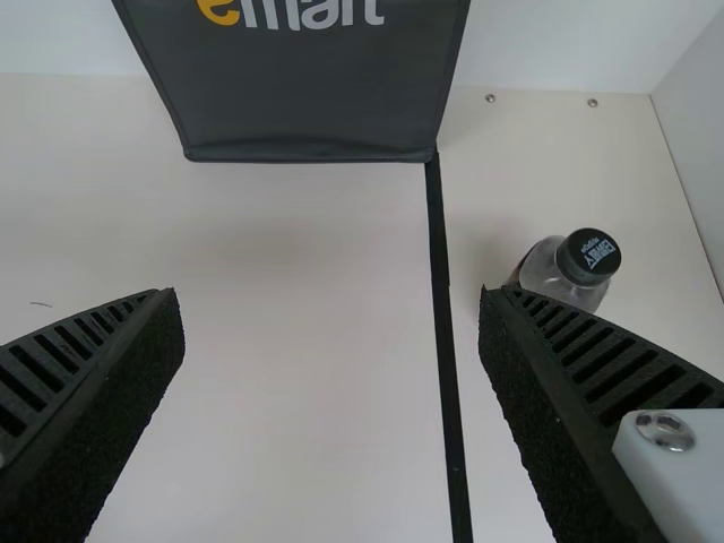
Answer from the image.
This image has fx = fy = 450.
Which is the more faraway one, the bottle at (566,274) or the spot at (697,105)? The spot at (697,105).
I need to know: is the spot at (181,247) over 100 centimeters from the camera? No.
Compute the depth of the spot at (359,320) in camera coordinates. 45.4 centimeters.
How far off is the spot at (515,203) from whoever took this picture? 52.4 centimeters.
